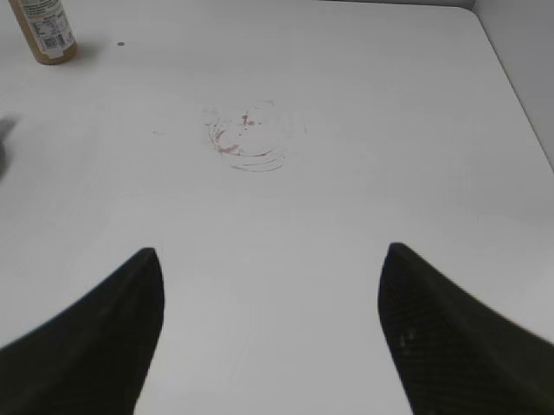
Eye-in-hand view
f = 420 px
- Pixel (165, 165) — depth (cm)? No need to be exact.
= 41
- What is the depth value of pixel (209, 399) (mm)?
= 286
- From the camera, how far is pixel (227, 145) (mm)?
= 432
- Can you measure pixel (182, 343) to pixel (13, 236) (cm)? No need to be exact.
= 18
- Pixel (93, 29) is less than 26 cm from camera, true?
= no
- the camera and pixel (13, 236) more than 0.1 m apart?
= yes
